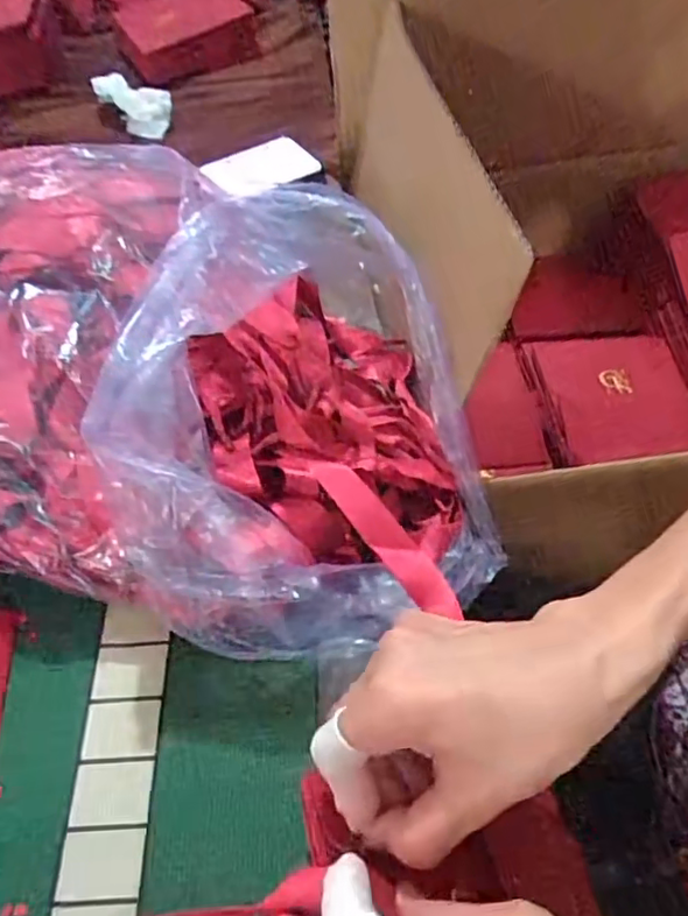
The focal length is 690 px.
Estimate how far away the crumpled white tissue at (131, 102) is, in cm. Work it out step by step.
Edges: (91, 88), (172, 117)
Real size ≈ 9.4 cm
Size in the image = √((172 - 91)² + (117 - 88)²) = 86 px
Distance from the camera = focal length · real size / size in the image = 690 · 9.4 / 86 = 75.4 cm
